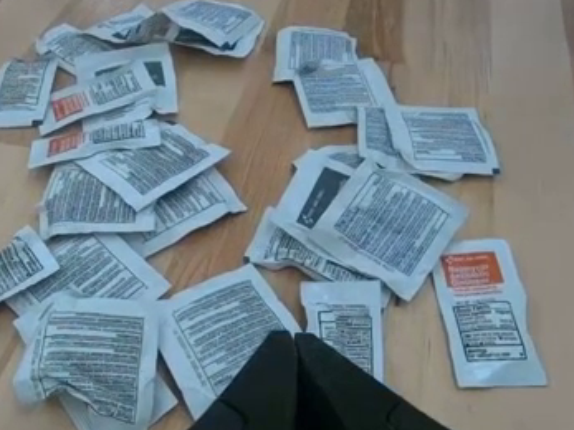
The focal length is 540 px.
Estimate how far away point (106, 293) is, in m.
0.209
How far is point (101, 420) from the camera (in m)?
0.182
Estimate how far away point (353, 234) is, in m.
0.219
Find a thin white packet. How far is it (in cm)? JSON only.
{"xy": [343, 303], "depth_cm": 20.7}
